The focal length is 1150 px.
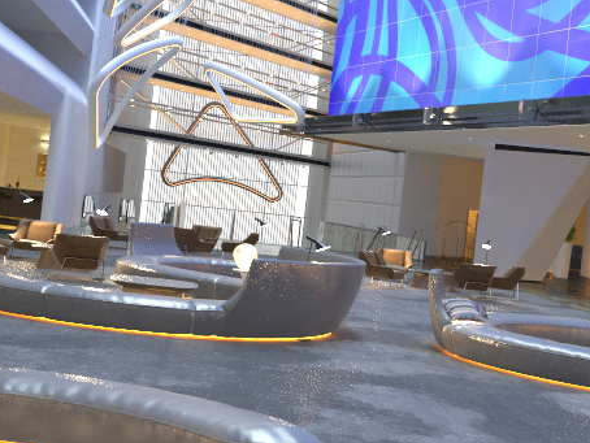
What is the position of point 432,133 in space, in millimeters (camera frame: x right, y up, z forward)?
(4242, 2754, 36085)

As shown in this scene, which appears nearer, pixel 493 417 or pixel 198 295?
pixel 493 417

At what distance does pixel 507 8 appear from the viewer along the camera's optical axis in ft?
107

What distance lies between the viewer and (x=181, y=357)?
11582 millimetres

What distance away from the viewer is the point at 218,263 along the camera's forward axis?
71.4ft

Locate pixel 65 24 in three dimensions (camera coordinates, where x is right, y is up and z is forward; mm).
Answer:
(-6841, 5895, 33847)

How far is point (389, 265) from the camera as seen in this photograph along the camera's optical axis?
26.1 meters

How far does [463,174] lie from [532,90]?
63.5ft

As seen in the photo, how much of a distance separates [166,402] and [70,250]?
12115 mm

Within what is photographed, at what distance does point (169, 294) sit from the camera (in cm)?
1536

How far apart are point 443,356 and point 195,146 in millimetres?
38507

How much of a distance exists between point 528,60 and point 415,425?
2337 centimetres

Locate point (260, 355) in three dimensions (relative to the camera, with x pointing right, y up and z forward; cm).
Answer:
(-38, -144, 1245)

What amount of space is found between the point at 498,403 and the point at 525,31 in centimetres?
2212

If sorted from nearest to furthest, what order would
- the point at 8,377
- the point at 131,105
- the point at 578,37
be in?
the point at 8,377
the point at 578,37
the point at 131,105

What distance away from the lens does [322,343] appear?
46.4 ft

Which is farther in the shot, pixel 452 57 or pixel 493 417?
pixel 452 57

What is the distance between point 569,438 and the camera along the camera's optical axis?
9.67 m

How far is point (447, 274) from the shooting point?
83.0 feet

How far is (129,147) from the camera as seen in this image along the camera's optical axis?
6055cm

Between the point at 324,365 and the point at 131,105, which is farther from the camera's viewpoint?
the point at 131,105

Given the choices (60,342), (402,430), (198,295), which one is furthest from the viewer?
(198,295)

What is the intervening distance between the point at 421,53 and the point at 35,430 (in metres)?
31.5
